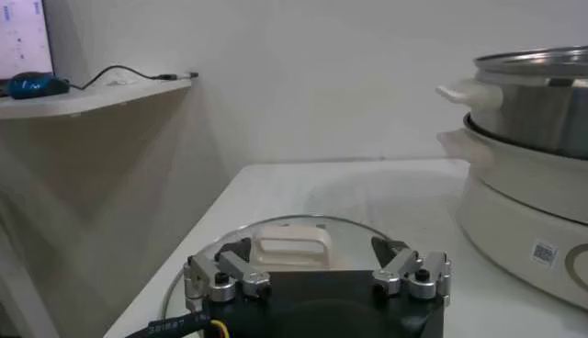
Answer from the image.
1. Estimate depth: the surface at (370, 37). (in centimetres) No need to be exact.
around 59cm
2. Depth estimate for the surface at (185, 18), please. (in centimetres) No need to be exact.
around 62cm
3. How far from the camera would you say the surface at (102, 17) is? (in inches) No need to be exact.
around 25in
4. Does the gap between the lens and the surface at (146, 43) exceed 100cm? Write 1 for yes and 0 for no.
0
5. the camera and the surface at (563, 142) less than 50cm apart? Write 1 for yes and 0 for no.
1
